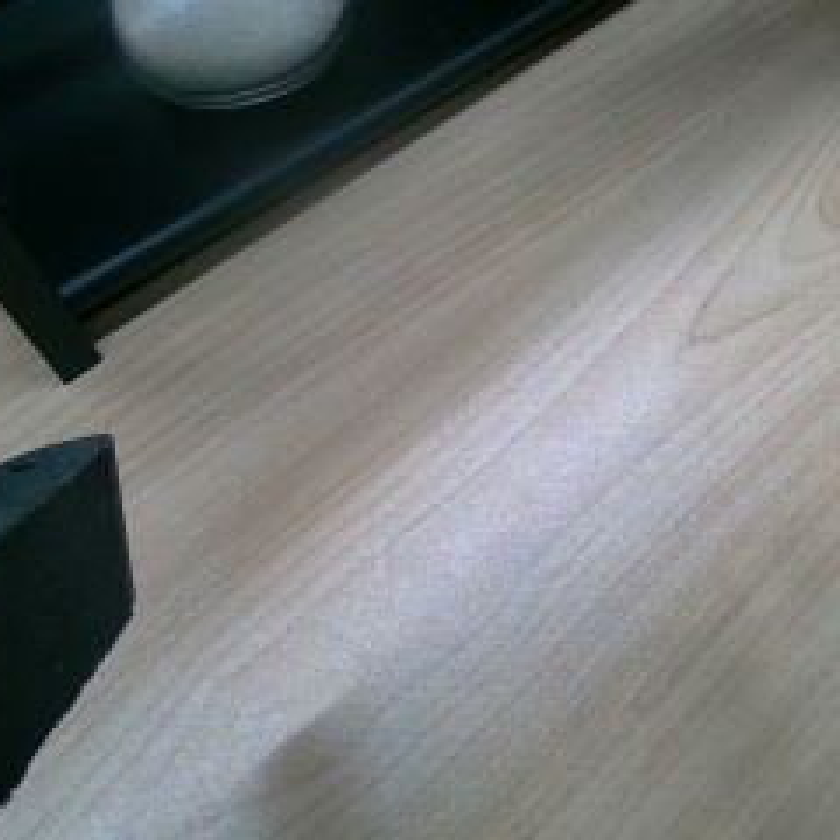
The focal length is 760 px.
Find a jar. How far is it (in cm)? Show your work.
Pixel: (229, 43)
Edge pixels: (124, 54), (334, 54)
Span in the image = 334 - 124 = 210 px
True span ≈ 5.6 cm
Distance from the camera = focal length × true span / span in the image = 760 × 5.6 / 210 = 20.3 cm
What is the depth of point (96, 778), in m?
0.11
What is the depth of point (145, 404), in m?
0.16
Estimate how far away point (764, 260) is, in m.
0.16
